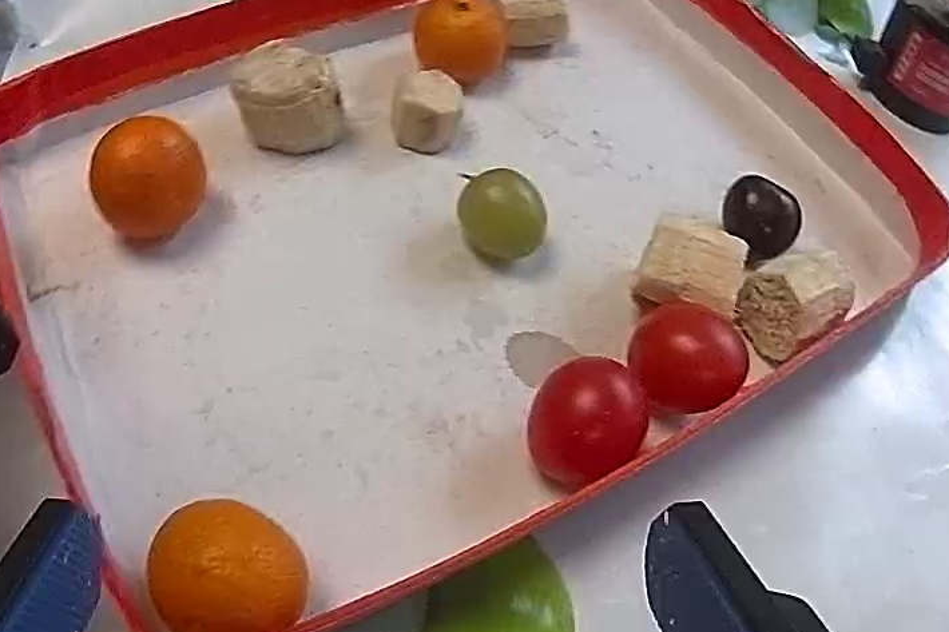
[request] Seen from the reverse side of a transparent slide of this photo, which side of the dark plum is the green fruit located at (503, 215) on: right or left?
[reply] right
[request] An instruction says 'move ___ from the dark plum to reach the green fruit located at (503, 215)' in the camera's view. Which word would make it wrong, right or left?
[reply] right
